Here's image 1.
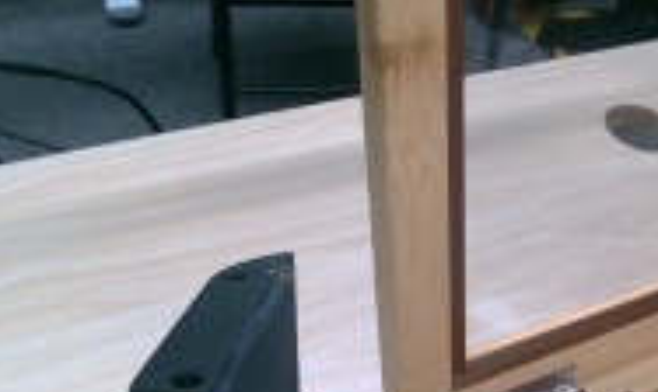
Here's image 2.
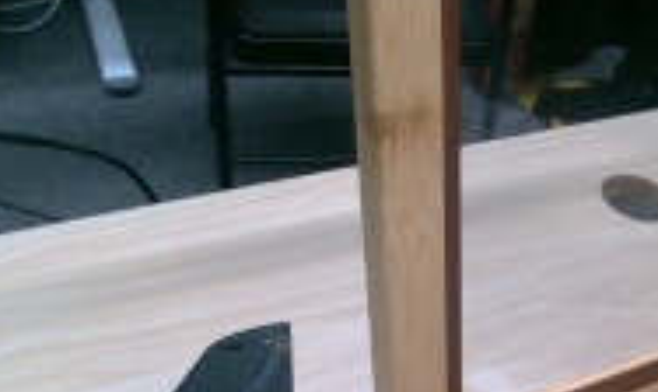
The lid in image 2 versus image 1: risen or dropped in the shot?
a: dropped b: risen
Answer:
a
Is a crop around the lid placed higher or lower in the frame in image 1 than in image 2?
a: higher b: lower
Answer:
a
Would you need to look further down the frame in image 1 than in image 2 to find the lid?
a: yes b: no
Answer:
b
